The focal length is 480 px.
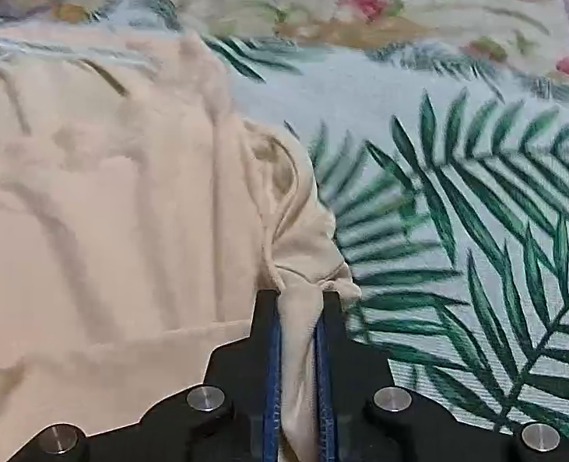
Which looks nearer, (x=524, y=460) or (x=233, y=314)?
(x=524, y=460)

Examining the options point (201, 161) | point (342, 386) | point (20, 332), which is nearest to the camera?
point (342, 386)

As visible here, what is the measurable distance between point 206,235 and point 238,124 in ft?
0.142

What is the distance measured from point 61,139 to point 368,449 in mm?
146

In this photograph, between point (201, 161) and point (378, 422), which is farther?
point (201, 161)

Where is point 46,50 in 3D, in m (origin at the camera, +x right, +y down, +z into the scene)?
(-0.112, -0.083, 0.204)

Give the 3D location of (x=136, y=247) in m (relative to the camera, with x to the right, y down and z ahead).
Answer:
(-0.042, 0.005, 0.137)

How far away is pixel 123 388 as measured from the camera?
0.114 metres

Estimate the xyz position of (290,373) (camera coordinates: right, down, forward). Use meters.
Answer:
(0.001, 0.032, 0.108)

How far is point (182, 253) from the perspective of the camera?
135 millimetres

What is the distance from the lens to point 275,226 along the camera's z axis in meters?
0.136

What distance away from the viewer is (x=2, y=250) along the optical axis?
137 mm

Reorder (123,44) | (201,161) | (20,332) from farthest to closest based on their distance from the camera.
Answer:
1. (123,44)
2. (201,161)
3. (20,332)

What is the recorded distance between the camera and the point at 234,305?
0.125 meters

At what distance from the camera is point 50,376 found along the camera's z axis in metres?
0.115

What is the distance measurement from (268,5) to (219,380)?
2.410 feet

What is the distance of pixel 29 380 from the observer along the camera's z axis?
0.114 metres

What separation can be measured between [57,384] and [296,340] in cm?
6.2

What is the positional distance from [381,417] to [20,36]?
24.1 centimetres

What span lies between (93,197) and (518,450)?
13.3cm

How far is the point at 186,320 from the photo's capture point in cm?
12.4

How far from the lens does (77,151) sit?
161 mm

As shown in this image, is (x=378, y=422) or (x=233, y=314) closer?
(x=378, y=422)
